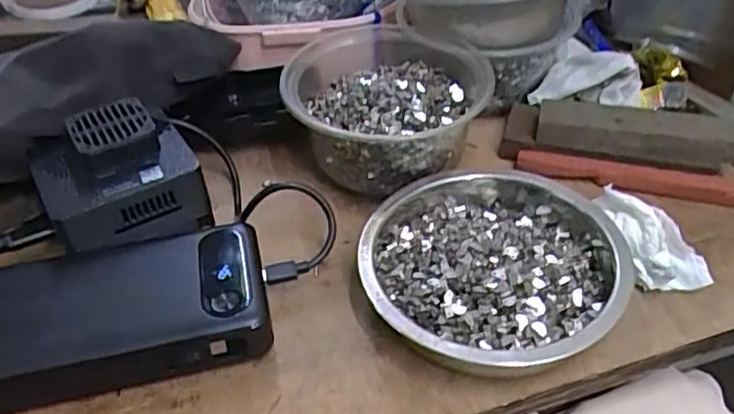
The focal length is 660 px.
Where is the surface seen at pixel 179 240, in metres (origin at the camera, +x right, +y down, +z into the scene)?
(-0.095, 0.017, 0.336)

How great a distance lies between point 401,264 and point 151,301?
4.55 inches

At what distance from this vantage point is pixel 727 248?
34.3 cm

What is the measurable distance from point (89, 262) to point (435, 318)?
169 mm

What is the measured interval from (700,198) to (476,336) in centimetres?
17.2

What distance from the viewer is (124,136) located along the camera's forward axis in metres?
0.354

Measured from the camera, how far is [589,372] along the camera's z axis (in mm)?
292

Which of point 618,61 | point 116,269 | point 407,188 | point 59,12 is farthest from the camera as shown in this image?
point 59,12

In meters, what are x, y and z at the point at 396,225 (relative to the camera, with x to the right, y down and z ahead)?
(0.015, 0.009, 0.348)

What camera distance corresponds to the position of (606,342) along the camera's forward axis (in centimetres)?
29.9

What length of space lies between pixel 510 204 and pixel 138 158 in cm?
19.7

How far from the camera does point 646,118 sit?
14.88 inches

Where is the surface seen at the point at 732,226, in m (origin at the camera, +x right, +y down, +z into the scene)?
(0.195, 0.011, 0.355)

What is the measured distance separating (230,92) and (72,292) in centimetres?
18.7

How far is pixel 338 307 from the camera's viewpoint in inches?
12.85

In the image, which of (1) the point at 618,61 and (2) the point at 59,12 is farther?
(2) the point at 59,12

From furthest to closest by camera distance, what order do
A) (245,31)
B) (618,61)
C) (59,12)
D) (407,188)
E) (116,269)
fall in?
(59,12) → (245,31) → (618,61) → (407,188) → (116,269)

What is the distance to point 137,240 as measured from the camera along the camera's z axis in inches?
13.33

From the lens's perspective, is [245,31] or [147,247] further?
[245,31]

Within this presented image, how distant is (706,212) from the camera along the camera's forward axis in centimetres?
36.1

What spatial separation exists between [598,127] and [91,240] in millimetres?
278

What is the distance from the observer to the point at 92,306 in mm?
303
